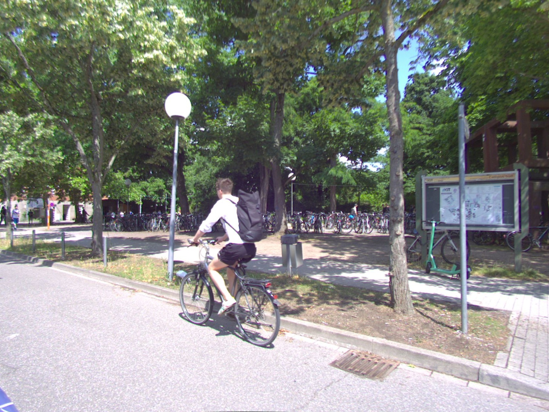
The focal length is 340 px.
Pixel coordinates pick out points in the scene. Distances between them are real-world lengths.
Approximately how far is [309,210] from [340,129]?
2589cm

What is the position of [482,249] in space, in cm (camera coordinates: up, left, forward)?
(-143, -701, 1216)

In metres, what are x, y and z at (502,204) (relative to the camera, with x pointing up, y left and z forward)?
(0.03, -4.82, 7.65)

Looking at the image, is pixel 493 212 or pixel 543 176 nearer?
pixel 493 212

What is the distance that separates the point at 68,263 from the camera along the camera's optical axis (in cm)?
945

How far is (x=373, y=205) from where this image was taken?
4085 centimetres

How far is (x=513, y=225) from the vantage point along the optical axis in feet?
24.7

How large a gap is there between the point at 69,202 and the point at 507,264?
48636 mm

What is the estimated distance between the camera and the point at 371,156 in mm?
14524

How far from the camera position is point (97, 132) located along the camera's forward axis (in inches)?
410

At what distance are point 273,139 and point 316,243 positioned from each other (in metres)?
4.49

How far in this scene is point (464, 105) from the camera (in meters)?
4.19

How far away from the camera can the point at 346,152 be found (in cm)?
1601

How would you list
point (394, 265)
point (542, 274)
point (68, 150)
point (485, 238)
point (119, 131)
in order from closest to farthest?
point (542, 274) < point (394, 265) < point (119, 131) < point (485, 238) < point (68, 150)

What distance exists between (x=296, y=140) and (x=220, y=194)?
11830 mm

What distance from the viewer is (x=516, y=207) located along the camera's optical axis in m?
7.49

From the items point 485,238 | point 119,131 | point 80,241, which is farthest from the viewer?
point 80,241

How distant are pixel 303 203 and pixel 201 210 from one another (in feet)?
39.7

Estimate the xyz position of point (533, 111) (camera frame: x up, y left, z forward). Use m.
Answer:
(2.44, -6.81, 9.59)

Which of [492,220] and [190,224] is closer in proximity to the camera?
[492,220]

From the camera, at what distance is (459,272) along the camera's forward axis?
706 cm

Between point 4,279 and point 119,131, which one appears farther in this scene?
point 119,131

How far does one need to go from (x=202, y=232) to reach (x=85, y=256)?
38.4ft
